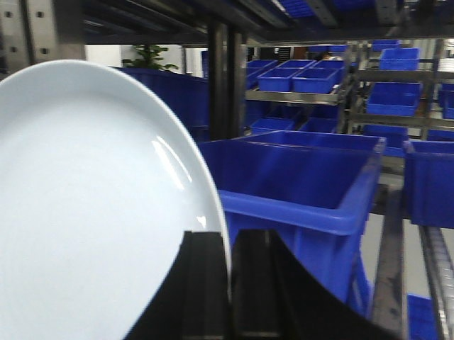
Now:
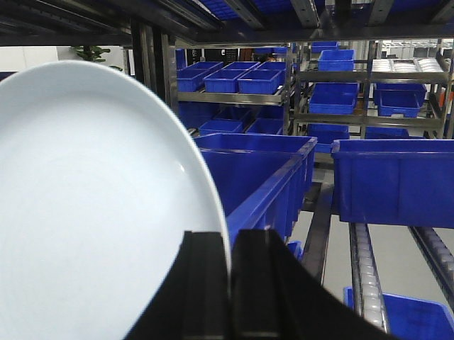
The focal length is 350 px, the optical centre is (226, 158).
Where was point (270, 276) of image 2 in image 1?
on the gripper
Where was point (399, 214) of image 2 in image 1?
out of view
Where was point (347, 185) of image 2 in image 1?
[422, 189]
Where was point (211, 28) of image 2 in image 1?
[283, 27]
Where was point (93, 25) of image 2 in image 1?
[169, 25]
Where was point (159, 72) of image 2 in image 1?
[230, 70]
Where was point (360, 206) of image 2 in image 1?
[436, 211]
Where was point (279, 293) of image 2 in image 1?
on the gripper
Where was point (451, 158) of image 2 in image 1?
out of view
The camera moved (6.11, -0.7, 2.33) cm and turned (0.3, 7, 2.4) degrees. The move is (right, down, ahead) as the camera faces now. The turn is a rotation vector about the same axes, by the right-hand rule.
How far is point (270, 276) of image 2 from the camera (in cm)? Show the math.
Same point in image 1: it moves with the camera, so can't triangulate
Depth by eye ≈ 9.3 cm
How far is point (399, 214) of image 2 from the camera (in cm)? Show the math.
Same point in image 1: out of view, so can't triangulate
Depth by eye ≈ 78.7 cm
